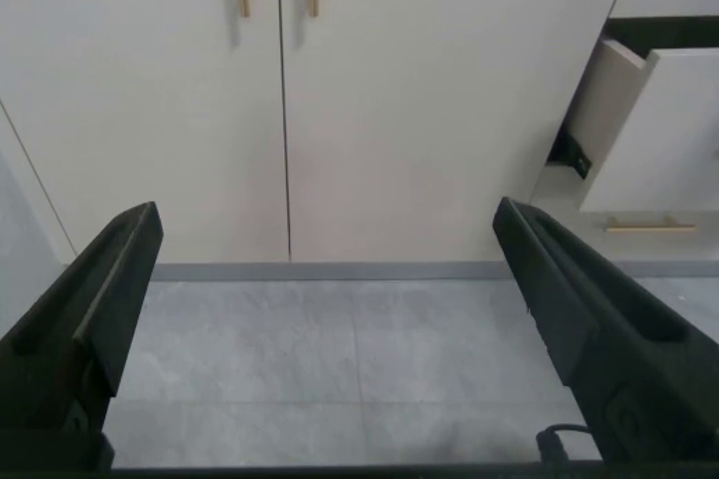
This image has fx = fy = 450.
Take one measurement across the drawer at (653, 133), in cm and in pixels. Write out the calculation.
Actual span ≈ 26.1 cm
Edge pixels: (653, 20), (653, 210)
Apparent span = 210 - 20 = 190 px
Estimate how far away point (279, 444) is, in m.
0.75
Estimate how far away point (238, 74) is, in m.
0.62
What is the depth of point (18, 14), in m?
0.56
